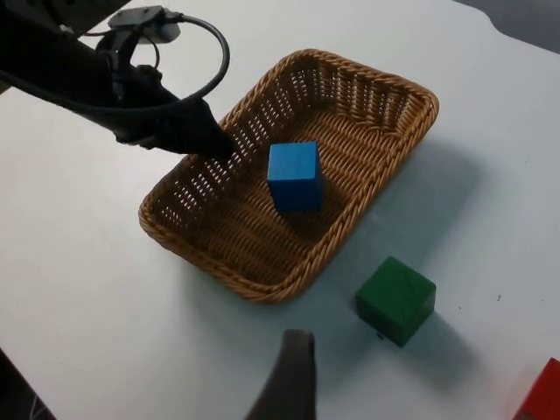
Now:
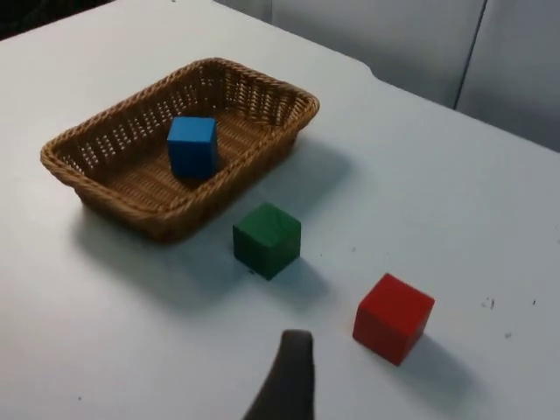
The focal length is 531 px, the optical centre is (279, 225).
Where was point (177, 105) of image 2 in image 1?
[269, 116]
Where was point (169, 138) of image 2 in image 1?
[269, 176]
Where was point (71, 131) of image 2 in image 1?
[165, 182]
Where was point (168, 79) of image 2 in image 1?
[256, 89]
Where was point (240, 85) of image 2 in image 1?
[337, 79]
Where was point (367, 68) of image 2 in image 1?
[485, 18]
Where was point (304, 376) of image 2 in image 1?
on the gripper
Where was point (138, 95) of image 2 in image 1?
[227, 119]
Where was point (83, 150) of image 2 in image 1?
[180, 196]
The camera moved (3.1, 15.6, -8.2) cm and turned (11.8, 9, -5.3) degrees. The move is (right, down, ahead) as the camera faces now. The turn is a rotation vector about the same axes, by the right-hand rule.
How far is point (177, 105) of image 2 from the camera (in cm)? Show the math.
Same point in image 1: (269, 116)
Lens distortion: small
Corrected for the turn = (269, 116) rotated by (-11.8, -9, 5.3) degrees = (191, 222)
Parallax in y = 222 - 105 = 117 px
Pixels from centre = 222 - 225 = -3 px
Depth = (focal length * move down - pixels from centre * move ahead) / parallax = (531 * 15.6 - (-3) * (-8.2)) / 117 = (8283.6 - 24.6) / 117 = 8259 / 117 = 70.6 cm
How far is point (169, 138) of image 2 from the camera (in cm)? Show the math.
Same point in image 1: (269, 176)
Lens distortion: small
Corrected for the turn = (269, 176) rotated by (-11.8, -9, 5.3) degrees = (184, 281)
Parallax in y = 281 - 138 = 143 px
Pixels from centre = 281 - 225 = 56 px
Depth = (focal length * move down - pixels from centre * move ahead) / parallax = (531 * 15.6 - 56 * (-8.2)) / 143 = (8283.6 - (-459.2)) / 143 = 8742.8 / 143 = 61.1 cm
